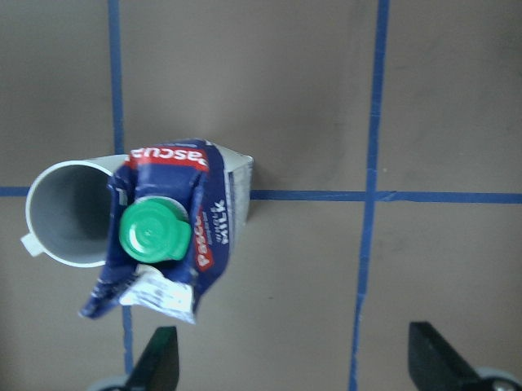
Projected onto the approach axis, the distance from the fingertips to the milk comes to 2.2 centimetres.
Relative to the end effector, the milk falls on the left.
In the wrist camera image, pointing straight at the milk requires the gripper to move up.
